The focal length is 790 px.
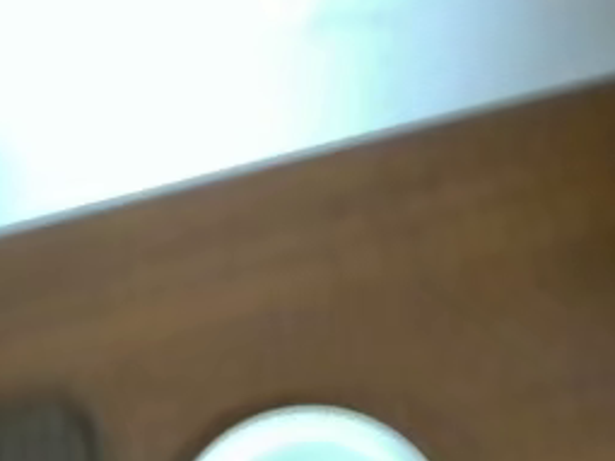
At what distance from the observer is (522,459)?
51.6 centimetres

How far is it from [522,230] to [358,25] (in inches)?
8.06

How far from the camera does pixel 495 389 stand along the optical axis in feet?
1.798

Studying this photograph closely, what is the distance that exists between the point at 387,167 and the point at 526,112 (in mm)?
136

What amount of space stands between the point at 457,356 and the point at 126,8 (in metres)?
0.341

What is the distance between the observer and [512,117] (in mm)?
706

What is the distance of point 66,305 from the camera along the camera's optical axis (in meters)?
0.633

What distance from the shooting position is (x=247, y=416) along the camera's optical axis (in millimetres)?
555

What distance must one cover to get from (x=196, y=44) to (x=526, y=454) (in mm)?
371

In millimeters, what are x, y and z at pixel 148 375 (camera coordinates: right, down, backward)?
(-121, 110, -584)

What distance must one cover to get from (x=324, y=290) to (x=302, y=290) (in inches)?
0.67

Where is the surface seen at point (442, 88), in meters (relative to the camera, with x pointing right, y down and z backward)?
(0.114, -0.121, -0.683)

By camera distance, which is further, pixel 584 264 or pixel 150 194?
pixel 150 194

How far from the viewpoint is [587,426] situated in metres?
0.526

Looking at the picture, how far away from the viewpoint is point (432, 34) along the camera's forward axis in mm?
636

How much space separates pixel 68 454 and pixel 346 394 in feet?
0.670

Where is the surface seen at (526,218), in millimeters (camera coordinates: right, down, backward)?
(173, -9, -637)

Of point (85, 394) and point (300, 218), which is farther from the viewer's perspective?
point (300, 218)

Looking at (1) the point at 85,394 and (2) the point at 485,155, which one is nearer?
(1) the point at 85,394

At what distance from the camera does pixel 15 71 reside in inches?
22.33

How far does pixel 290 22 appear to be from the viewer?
1.949 ft
